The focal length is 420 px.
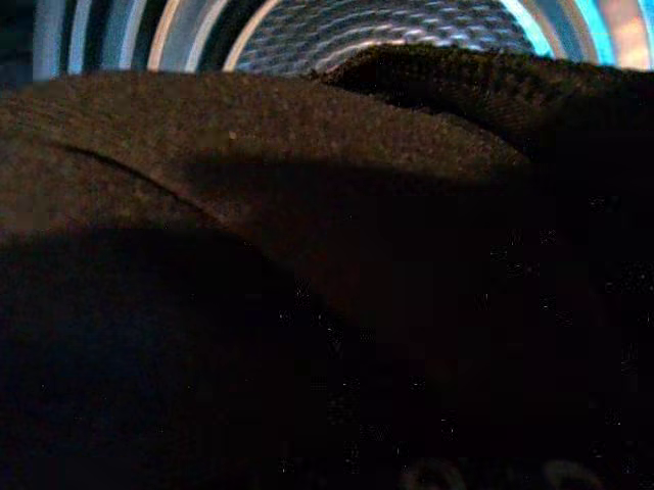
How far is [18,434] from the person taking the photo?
60mm

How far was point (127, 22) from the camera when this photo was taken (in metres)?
0.34

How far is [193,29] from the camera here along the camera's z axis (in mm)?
369

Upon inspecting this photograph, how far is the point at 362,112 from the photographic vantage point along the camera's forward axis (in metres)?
0.07

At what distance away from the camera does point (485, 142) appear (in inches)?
2.74

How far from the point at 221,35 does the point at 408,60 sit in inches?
14.25

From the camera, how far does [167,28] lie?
359 millimetres

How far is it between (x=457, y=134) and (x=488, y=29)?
0.36 meters

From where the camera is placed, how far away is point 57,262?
0.204 ft

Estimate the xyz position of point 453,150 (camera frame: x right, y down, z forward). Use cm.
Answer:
(2.0, -1.5, 6.7)

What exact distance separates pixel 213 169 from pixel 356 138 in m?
0.02

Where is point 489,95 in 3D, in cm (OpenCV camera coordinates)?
(2.9, -2.6, 7.4)

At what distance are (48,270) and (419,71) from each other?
7.0 centimetres

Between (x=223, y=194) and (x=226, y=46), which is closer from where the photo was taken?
(x=223, y=194)

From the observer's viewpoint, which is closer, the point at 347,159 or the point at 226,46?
the point at 347,159

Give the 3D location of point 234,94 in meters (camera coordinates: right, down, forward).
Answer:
(-0.015, -0.024, 0.068)

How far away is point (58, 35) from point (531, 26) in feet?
1.26

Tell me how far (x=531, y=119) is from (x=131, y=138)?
6.5cm

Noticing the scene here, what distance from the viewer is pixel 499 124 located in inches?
2.94

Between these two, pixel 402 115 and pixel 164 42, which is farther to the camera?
pixel 164 42

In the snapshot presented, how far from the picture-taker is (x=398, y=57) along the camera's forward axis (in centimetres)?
7.6
